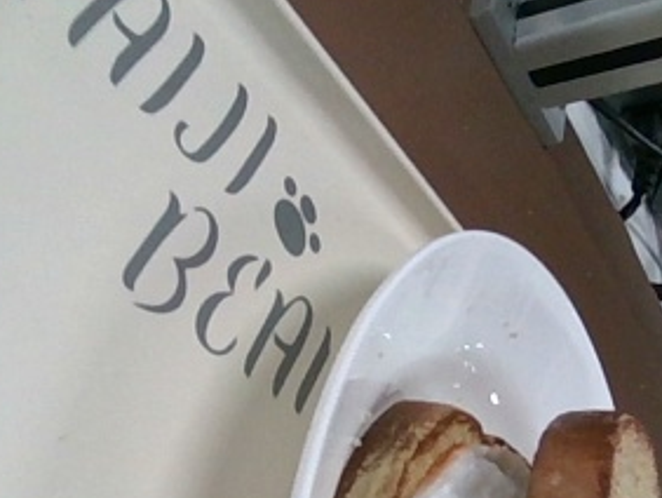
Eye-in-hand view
> Of the spot at pixel (559, 318) and the spot at pixel (76, 435), which lies nearer to the camera?
spot at pixel (76, 435)
> what depth is the spot at pixel (48, 66) at
[inches] Leave out the unit.
6.9
> What's the camera's distance to the spot at pixel (616, 292)? [inches] Leave out the unit.
19.1
> How far does the spot at pixel (383, 362) lie from the point of view of this shot? [inches] Leave out the unit.
9.0
> What's the depth to the spot at pixel (127, 41)? [inches] Leave out the unit.
7.7
> quick q: the spot at pixel (285, 442) under 3 inches from the cam?
nope
> distance from the spot at pixel (383, 362) to the spot at pixel (48, 66)? [inches] Leave out the unit.
4.1
